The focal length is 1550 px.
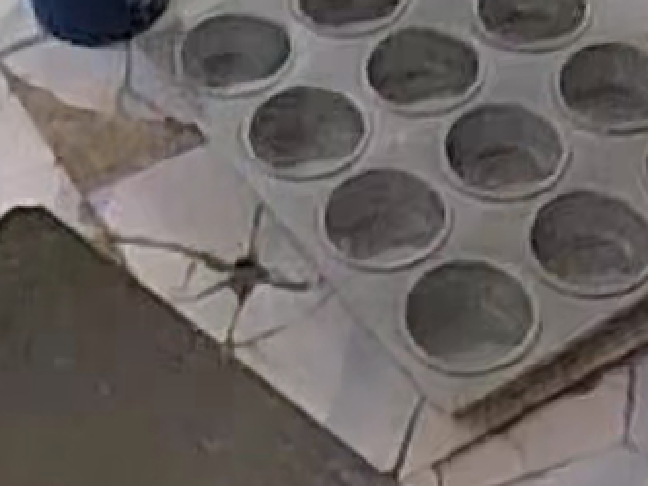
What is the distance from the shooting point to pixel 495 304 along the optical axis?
82.8cm

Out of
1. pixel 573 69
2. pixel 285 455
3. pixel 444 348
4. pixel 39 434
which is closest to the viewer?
pixel 39 434

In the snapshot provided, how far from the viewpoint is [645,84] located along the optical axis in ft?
2.945

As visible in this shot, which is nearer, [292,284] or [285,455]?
[285,455]

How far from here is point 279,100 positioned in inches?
36.42

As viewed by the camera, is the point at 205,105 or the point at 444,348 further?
the point at 205,105

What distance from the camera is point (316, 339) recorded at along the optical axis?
836 millimetres

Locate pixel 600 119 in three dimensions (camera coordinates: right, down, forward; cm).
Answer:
(16.0, -7.1, 88.5)

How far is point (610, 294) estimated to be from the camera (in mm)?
825

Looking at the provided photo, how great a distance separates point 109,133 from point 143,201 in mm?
66

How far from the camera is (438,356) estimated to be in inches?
32.05

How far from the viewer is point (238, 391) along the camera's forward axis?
49.4 cm

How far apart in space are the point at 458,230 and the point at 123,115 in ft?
0.759

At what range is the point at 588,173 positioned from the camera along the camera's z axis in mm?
859

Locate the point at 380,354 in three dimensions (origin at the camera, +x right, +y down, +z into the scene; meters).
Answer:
(0.030, 0.059, 0.822)

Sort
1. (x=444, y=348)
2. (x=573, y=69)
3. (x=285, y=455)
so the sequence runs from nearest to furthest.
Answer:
1. (x=285, y=455)
2. (x=444, y=348)
3. (x=573, y=69)

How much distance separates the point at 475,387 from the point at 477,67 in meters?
0.220

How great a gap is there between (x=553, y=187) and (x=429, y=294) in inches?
3.74

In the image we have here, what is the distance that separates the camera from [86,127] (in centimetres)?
95.6

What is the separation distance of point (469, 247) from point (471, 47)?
155 mm

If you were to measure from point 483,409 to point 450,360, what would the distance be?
0.033m

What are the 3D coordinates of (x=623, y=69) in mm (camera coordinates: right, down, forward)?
(179, -104, 909)

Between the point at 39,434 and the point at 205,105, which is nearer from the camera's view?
the point at 39,434
